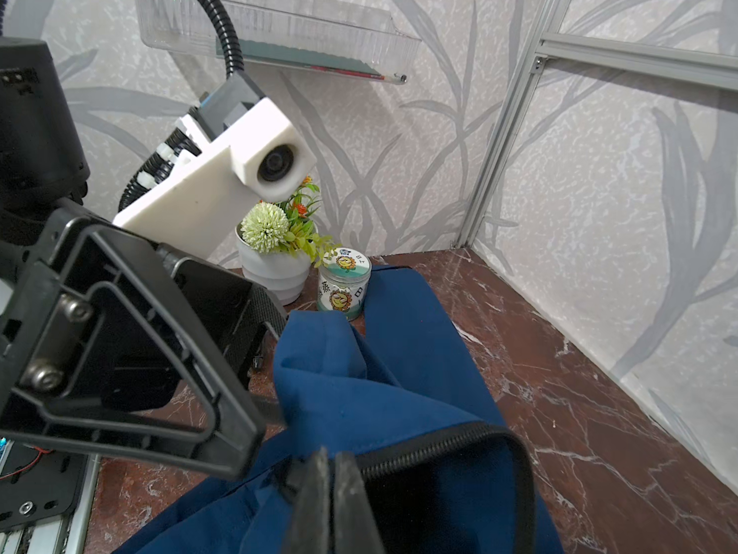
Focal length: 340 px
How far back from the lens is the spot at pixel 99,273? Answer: 0.100 m.
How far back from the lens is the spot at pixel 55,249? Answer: 0.100 m.
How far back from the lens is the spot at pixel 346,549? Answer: 0.062 m.
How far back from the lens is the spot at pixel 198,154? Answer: 0.142 m.
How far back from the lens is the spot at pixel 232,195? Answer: 0.149 m.
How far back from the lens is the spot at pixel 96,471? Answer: 0.317 m.
